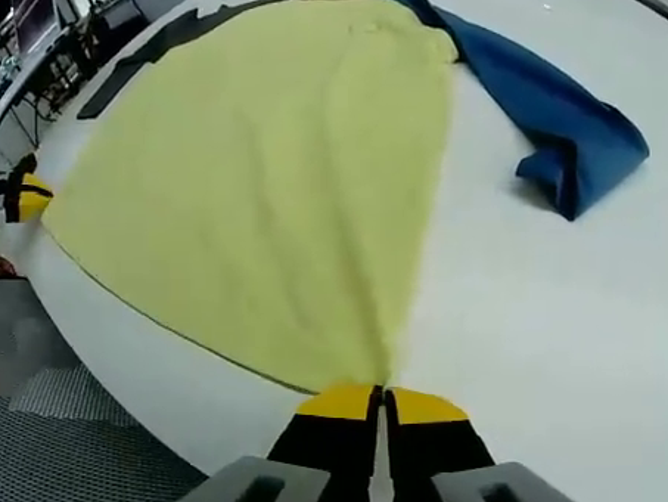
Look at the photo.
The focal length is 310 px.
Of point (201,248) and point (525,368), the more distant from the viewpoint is point (201,248).
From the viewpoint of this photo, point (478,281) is 13.2 cm away.
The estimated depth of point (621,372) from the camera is 9.5 cm.
